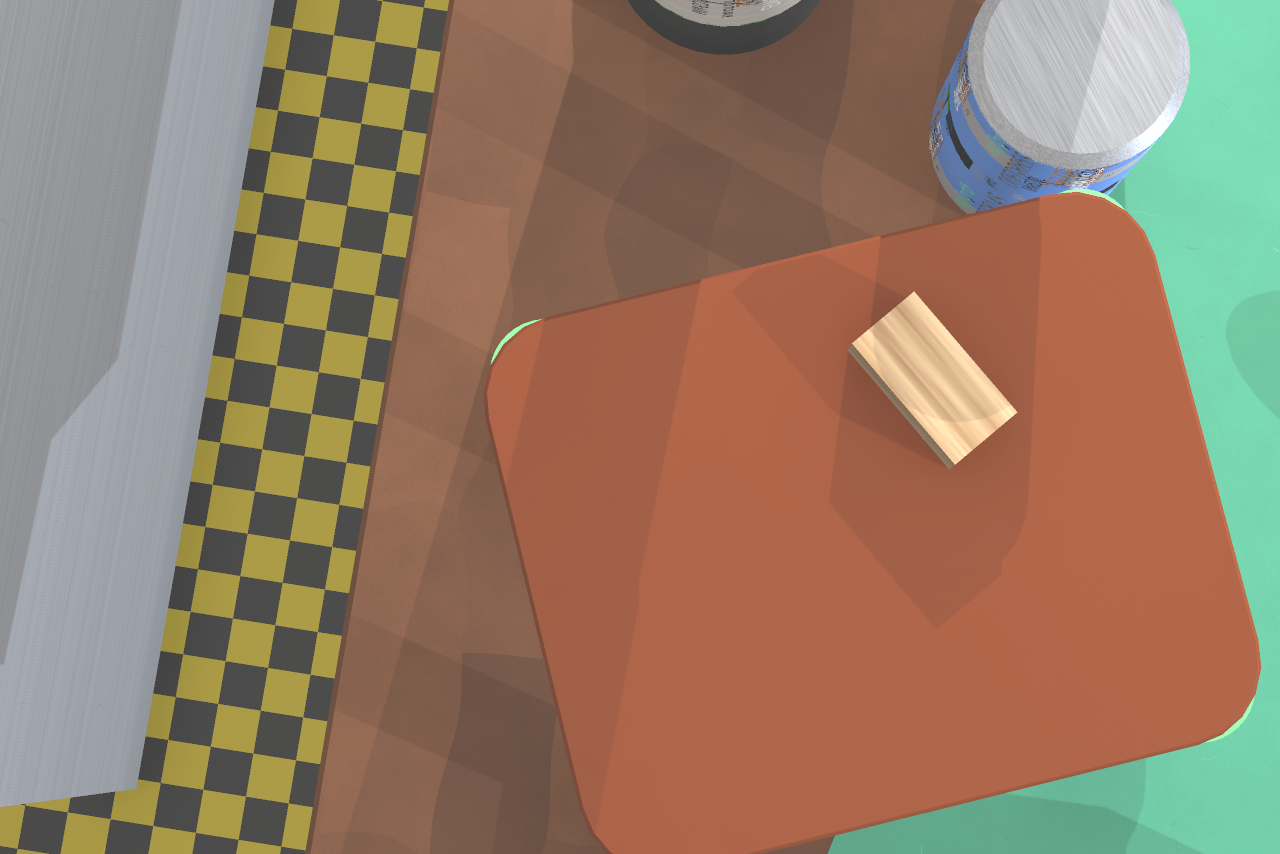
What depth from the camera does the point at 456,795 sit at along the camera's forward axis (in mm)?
942

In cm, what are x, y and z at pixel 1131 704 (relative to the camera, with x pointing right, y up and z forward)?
(12.7, -7.2, 73.9)

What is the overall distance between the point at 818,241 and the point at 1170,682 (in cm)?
26.8

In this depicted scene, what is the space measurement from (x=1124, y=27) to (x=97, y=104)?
2.074 feet

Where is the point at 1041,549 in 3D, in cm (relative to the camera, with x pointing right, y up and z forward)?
(10.5, -3.2, 74.3)

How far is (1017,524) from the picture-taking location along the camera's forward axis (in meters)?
0.743

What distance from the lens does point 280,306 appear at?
176.4 centimetres

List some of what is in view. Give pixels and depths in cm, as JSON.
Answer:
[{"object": "block", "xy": [931, 380], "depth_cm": 73.3}]

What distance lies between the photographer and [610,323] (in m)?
0.749

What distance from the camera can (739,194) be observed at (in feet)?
3.159

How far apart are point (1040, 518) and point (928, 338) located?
0.184 ft

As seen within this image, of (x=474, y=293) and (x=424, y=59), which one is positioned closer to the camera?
(x=474, y=293)

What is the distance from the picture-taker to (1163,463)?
29.33 inches

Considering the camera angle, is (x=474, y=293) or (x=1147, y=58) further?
(x=474, y=293)

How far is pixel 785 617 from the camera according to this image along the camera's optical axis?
741 millimetres

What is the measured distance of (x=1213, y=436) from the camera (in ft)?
3.129

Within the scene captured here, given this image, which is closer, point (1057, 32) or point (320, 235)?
point (1057, 32)

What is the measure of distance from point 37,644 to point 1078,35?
28.56 inches
